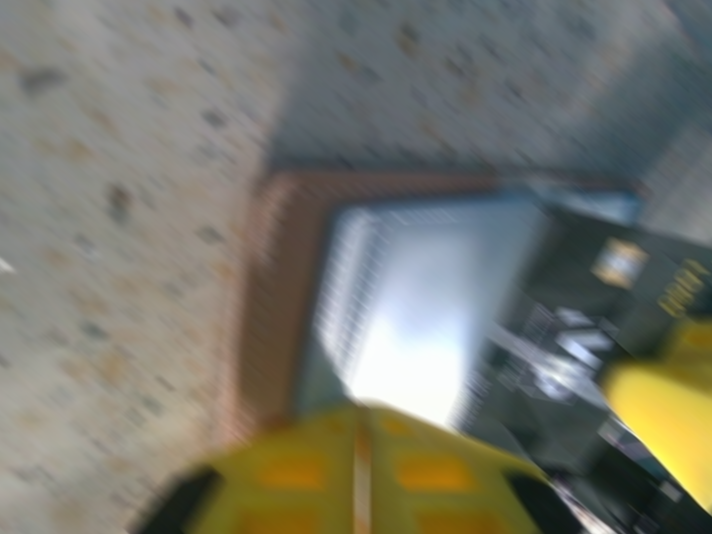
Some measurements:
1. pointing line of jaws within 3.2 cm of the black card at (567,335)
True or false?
False.
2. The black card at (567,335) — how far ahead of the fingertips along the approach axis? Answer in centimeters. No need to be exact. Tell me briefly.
Roughly 4 cm.
